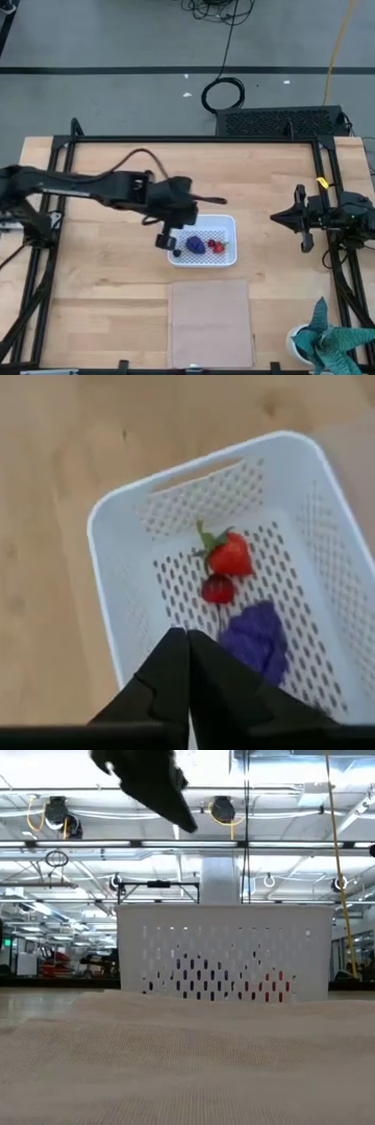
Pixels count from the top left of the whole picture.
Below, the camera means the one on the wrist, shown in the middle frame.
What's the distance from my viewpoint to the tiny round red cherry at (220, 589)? 27.6 cm
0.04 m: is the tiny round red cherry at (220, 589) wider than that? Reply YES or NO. NO
